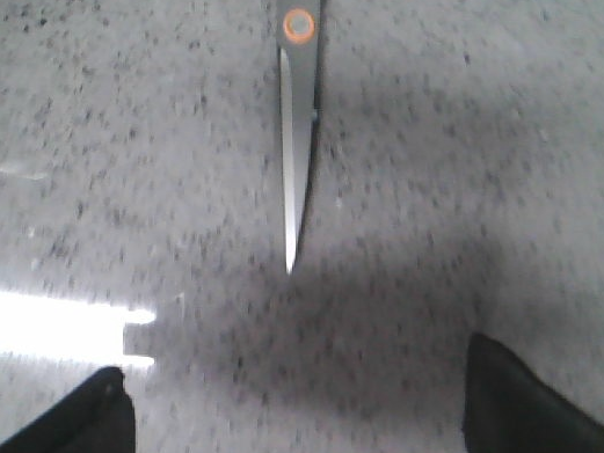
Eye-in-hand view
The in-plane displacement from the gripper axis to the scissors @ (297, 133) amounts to 0.1 inches to the left and 1.5 inches up.
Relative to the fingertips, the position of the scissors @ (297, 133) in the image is higher.
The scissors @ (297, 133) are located 4.3 inches from the end effector's fingertips.
